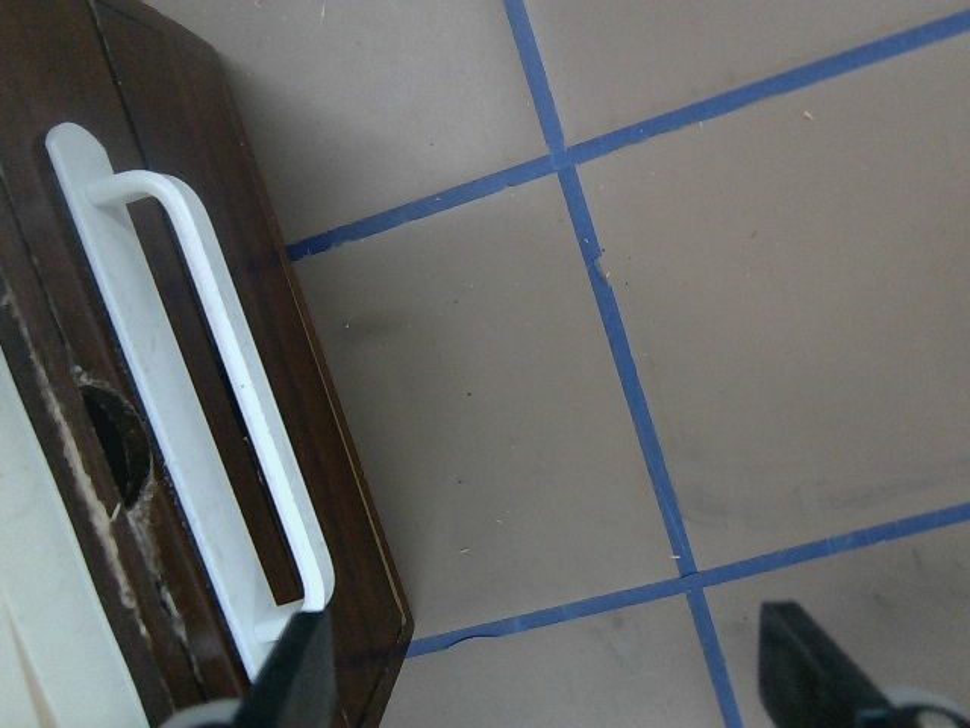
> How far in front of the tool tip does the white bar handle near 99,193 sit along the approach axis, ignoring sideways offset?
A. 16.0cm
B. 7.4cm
B
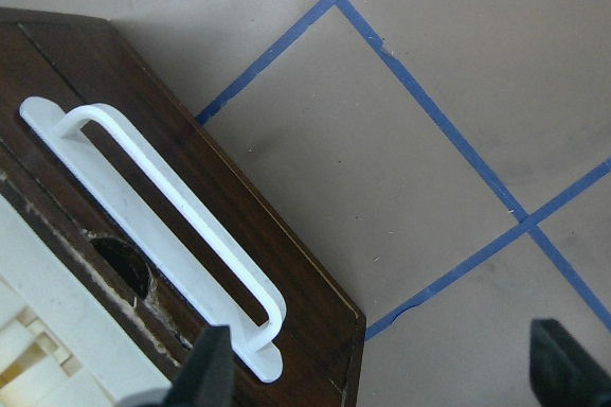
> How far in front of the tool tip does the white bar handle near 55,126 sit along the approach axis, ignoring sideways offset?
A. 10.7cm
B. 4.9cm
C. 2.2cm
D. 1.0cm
A
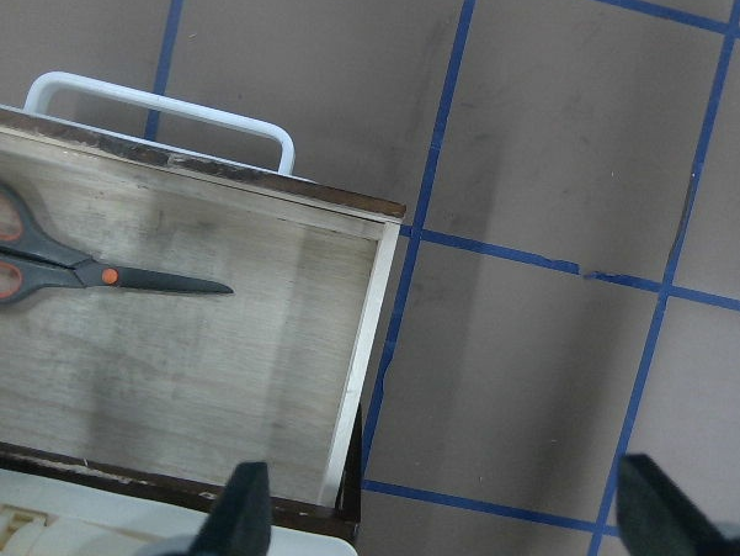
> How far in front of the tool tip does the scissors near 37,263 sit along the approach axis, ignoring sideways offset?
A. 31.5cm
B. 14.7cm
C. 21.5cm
C
